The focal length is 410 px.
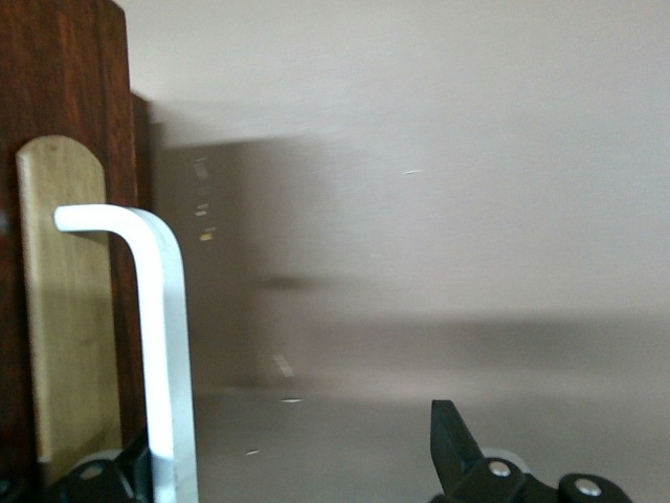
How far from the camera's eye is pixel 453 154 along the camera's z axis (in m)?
0.24

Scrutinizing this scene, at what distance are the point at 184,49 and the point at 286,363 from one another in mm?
220

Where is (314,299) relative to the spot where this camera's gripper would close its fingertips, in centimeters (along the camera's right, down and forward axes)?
(-0.5, -3.4, 9.8)

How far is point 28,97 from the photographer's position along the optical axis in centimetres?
12.3

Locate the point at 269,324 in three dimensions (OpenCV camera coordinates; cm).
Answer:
(-4.5, 4.5, 26.9)

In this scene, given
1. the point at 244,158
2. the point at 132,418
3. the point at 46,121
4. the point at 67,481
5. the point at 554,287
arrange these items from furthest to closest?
the point at 244,158
the point at 554,287
the point at 132,418
the point at 46,121
the point at 67,481

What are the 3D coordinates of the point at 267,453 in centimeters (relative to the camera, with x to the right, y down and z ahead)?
(-4.8, 13.3, 27.3)

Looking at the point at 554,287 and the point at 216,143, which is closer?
the point at 554,287

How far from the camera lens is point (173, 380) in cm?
11.4

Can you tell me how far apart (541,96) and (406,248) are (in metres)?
0.12

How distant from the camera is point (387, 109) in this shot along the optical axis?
24.9cm

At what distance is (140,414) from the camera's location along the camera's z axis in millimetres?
151

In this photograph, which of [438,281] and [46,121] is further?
[438,281]

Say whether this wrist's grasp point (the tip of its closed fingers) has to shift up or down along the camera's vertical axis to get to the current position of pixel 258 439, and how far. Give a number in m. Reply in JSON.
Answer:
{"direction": "down", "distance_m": 0.062}

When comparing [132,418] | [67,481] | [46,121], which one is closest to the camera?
[67,481]

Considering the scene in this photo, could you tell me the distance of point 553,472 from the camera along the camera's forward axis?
0.794ft

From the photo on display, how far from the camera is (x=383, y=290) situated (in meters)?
0.25

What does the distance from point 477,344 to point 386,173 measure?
0.12m

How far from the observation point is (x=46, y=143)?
121 millimetres

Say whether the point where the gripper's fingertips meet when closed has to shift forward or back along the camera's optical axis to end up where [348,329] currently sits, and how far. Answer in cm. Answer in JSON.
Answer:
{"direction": "forward", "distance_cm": 9.5}

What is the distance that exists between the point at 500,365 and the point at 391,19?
0.22 meters

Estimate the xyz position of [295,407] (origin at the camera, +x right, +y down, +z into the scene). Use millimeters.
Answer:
(-28, 100, 268)

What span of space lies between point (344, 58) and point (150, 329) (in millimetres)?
208

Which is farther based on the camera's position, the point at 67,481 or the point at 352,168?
the point at 352,168

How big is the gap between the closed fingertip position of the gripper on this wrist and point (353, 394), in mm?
102

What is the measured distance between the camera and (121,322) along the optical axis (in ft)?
0.48

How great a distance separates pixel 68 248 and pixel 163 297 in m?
0.04
